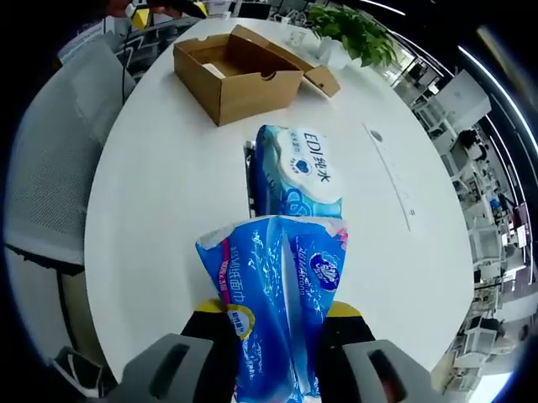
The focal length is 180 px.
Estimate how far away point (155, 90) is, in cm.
24.2
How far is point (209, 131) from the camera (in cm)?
23.8
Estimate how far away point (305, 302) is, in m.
0.07
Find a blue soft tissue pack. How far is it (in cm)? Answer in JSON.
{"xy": [273, 266], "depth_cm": 8.0}
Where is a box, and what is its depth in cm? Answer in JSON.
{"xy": [258, 81], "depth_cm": 20.2}
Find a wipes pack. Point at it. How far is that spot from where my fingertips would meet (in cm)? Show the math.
Where the fingertips would meet: at (292, 289), depth ≈ 12.8 cm
Wipes pack: at (298, 180), depth ≈ 16.5 cm
Forward = object depth - fingertip depth = 16.5 - 12.8 = 3.7 cm
Right of the fingertips ≈ 0.7 cm
Down from the fingertips ≈ -8.9 cm
Distance = √(forward² + right² + down²) = √(3.7² + 0.7² + (-8.9)²) = 9.7 cm
